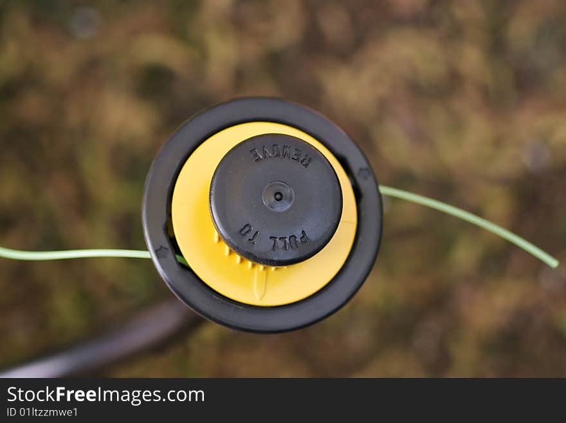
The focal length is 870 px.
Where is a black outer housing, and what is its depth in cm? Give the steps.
Location: (198, 287)
Edges: (157, 154), (364, 279)
Span in pixels = √((364 - 157)² + (279 - 154)²) = 242 px
Real span ≈ 10.9 cm
Distance from the camera = focal length × real span / span in pixels = 870 × 10.9 / 242 = 39.2 cm
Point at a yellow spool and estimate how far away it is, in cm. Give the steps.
Location: (233, 264)
Edges: (181, 170), (323, 286)
Span in pixels = √((323 - 181)² + (286 - 170)²) = 183 px
Real span ≈ 8.2 cm
Distance from the camera = focal length × real span / span in pixels = 870 × 8.2 / 183 = 39.0 cm
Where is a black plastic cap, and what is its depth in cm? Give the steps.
Location: (276, 199)
Edges: (224, 156), (326, 243)
Span in pixels = √((326 - 224)² + (243 - 156)²) = 134 px
Real span ≈ 5.6 cm
Distance from the camera = focal length × real span / span in pixels = 870 × 5.6 / 134 = 36.4 cm
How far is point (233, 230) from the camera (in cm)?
36.1
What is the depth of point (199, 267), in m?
0.384
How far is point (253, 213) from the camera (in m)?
0.363
